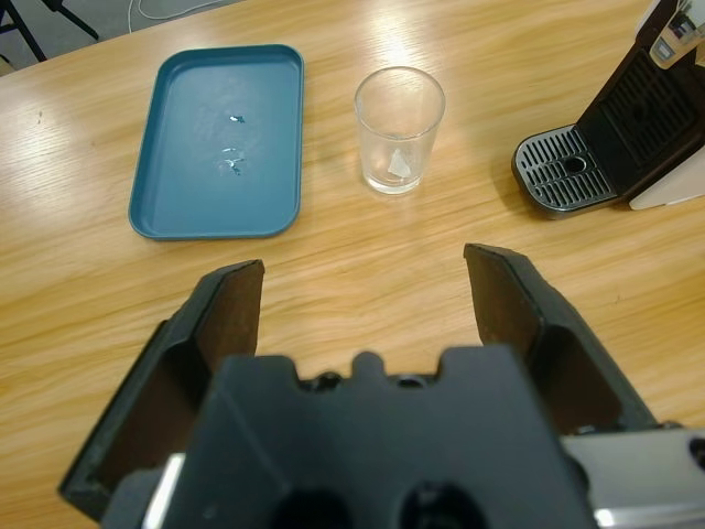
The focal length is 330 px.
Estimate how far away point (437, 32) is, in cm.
38.7
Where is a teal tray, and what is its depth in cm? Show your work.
Pixel: (220, 137)
Edges: (141, 142), (302, 142)
Size in pixels = 302 − 141 = 161 px
Physical size ≈ 17.2 cm
Depth = focal length × physical size ÷ size in pixels = 330 × 17.2 ÷ 161 = 35.3 cm
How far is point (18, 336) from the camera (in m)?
0.303
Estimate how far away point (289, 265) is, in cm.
31.3
